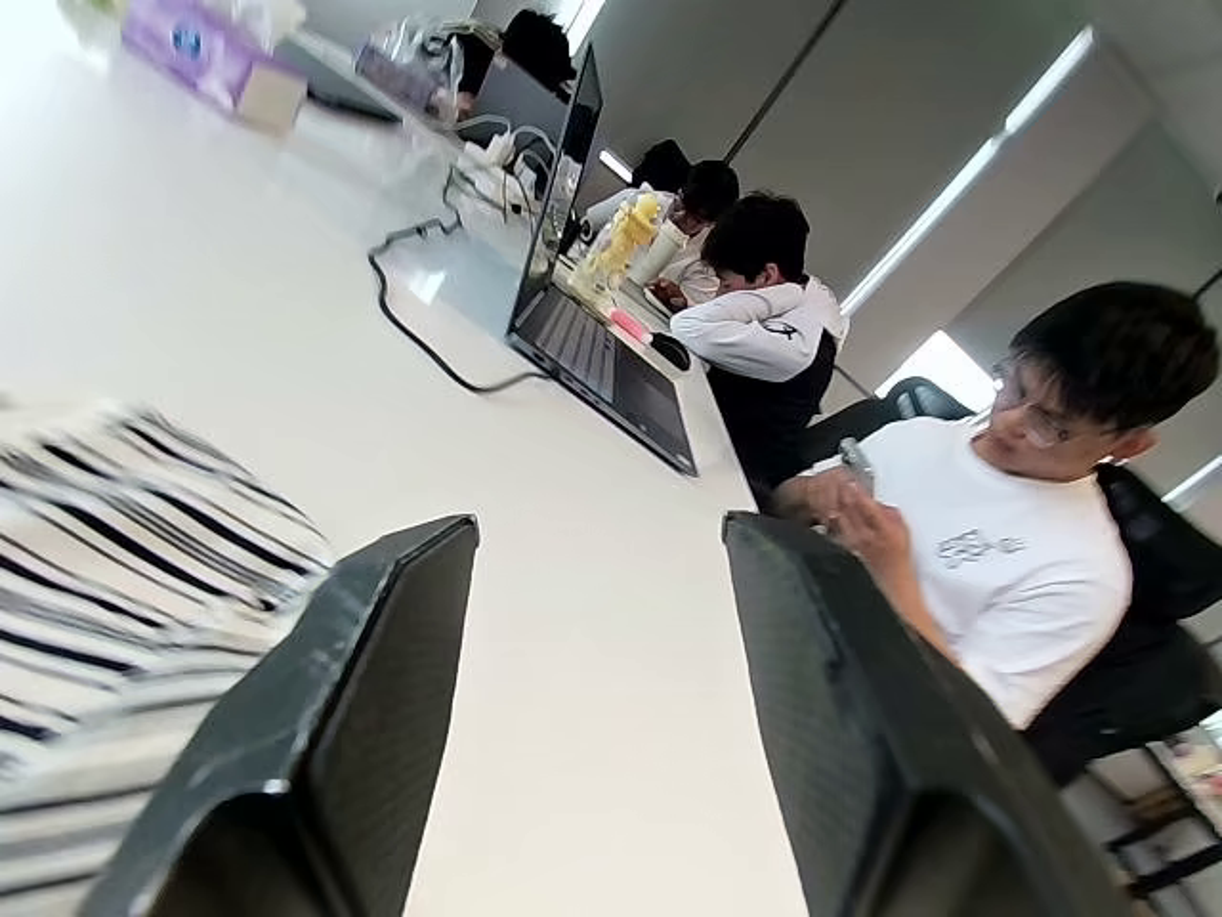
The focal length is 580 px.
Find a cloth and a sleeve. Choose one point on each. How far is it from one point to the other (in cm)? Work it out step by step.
Cloth: at (1020, 558), depth: about 73.3 cm
Sleeve: at (1033, 640), depth: about 71.5 cm
Gap in the image plane: about 9.9 cm
Depth gap = 73.3 - 71.5 = 1.8 cm
Straight-line distance = sqrt(gap in the image plane^2 + depth gap^2) = sqrt(9.9^2 + 1.8^2) = 10.1 cm
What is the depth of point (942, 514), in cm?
79.6
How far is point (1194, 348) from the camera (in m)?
0.646
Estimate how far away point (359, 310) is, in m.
0.394
